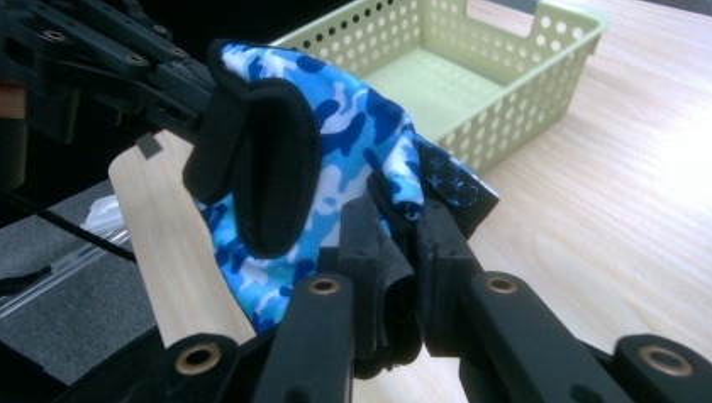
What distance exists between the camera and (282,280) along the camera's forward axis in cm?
10.3

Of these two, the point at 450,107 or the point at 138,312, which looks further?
the point at 138,312

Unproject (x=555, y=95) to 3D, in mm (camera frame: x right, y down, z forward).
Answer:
(158, -84, 291)

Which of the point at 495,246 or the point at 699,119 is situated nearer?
the point at 495,246

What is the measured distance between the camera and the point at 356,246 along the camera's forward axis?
0.071m

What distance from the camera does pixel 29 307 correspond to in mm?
1136

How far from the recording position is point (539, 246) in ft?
0.845

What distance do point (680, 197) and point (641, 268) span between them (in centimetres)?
7.0

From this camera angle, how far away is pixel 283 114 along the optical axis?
0.102 metres

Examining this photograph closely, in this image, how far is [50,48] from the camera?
114mm

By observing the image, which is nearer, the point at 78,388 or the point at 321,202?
the point at 321,202

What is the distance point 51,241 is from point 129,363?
115.6cm

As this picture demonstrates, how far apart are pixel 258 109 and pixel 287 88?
12mm

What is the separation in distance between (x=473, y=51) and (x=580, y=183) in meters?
0.184

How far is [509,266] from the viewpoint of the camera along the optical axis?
25.3 centimetres

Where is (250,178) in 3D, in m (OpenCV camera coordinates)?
(-0.035, -0.008, 0.122)

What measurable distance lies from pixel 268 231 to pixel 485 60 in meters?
0.350

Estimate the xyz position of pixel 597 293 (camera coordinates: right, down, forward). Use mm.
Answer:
(152, 58, 231)

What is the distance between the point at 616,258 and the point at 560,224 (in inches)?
1.56

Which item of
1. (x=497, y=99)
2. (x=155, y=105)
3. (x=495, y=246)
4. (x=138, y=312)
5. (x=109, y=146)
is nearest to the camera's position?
(x=155, y=105)

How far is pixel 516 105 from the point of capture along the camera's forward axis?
0.264m

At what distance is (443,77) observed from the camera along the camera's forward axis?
1.297 ft

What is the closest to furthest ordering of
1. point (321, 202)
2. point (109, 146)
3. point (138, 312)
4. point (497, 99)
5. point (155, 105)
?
point (321, 202)
point (155, 105)
point (497, 99)
point (138, 312)
point (109, 146)
